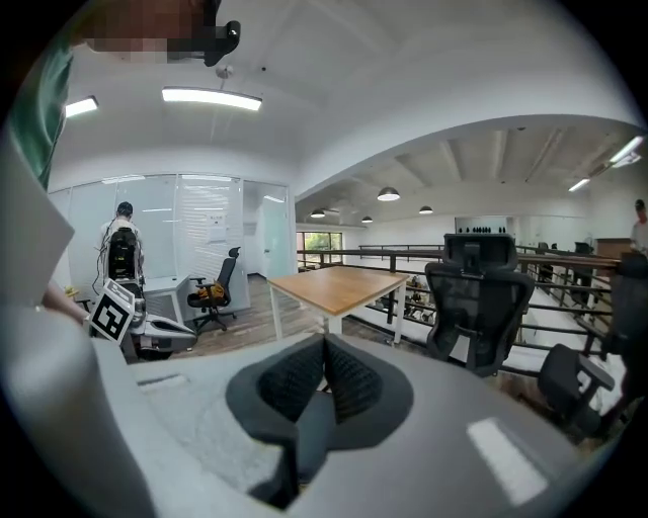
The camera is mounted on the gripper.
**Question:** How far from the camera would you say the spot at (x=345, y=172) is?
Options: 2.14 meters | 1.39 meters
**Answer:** 2.14 meters

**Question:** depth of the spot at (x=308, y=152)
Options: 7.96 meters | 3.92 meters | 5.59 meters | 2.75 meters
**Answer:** 2.75 meters

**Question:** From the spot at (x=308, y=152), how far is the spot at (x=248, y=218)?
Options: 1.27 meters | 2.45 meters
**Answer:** 2.45 meters

